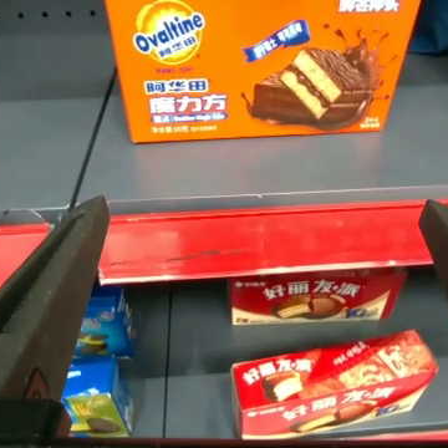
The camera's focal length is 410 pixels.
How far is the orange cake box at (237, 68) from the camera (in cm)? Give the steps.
Real size ≈ 17.0 cm
Opposite edges: (119, 72), (402, 63)
Apparent size = √((402 − 119)² + (72 − 63)²) = 283 px
Distance from the camera = focal length × real size ÷ apparent size = 410 × 17.0 ÷ 283 = 24.6 cm
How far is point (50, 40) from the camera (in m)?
0.403
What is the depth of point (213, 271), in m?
0.237
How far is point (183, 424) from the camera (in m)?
0.512
